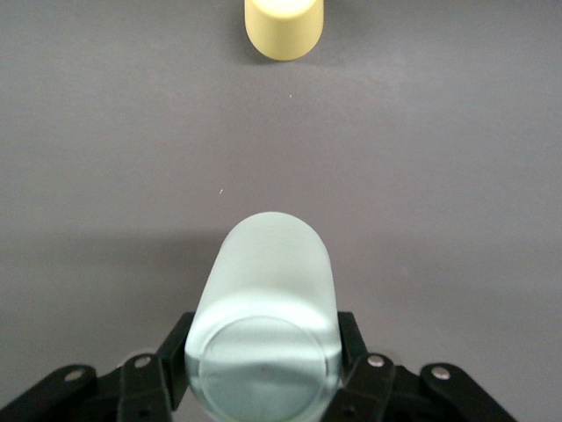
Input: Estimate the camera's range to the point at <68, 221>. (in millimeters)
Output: 366 millimeters
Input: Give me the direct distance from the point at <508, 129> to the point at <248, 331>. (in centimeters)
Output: 35.9 centimeters
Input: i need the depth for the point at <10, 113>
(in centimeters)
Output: 34.6 centimeters
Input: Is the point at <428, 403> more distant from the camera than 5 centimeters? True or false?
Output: true
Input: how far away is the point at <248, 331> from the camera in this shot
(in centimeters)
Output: 12.1 centimeters
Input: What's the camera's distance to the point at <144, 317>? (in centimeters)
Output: 38.6 centimeters
